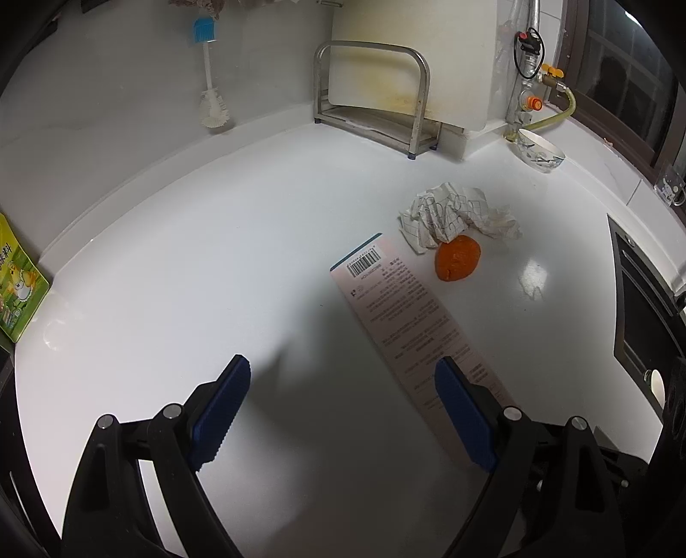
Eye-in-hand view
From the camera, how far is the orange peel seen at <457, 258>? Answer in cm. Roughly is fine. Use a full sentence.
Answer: The depth of the orange peel seen at <457, 258> is 20 centimetres.
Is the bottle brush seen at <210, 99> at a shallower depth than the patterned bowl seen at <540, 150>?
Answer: yes
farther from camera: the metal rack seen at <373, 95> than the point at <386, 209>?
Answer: yes
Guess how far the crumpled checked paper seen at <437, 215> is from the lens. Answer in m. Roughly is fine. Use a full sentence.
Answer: The range from the camera to the crumpled checked paper seen at <437, 215> is 0.21 metres.
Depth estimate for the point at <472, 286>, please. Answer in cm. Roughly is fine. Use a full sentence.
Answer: In this image, the depth of the point at <472, 286> is roughly 22 centimetres.
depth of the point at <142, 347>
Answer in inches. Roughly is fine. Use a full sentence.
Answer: The range from the camera to the point at <142, 347> is 7 inches.
